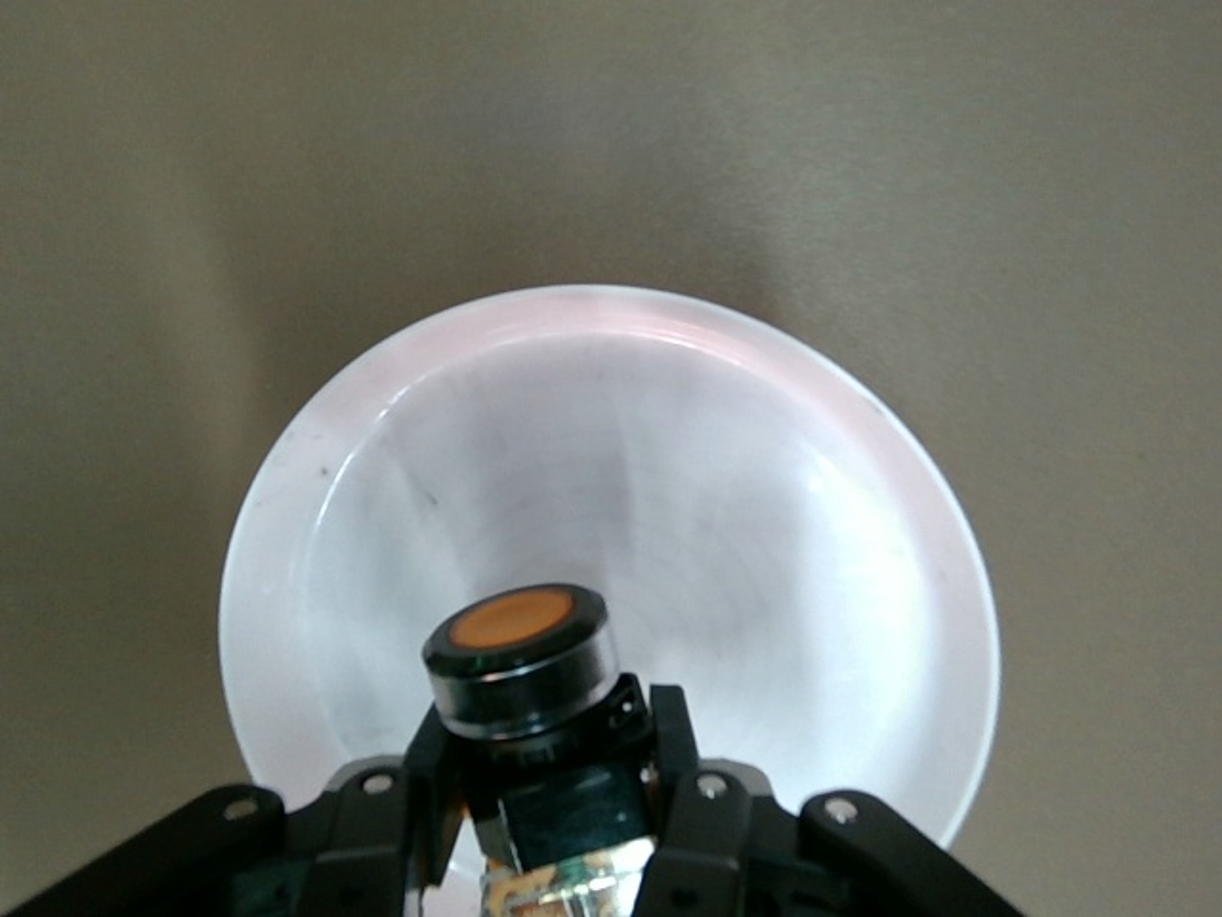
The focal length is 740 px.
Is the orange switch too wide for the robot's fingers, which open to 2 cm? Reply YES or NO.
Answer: YES
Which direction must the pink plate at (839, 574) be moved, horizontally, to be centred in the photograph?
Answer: Left
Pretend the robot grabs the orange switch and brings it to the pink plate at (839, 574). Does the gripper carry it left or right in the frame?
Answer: Right
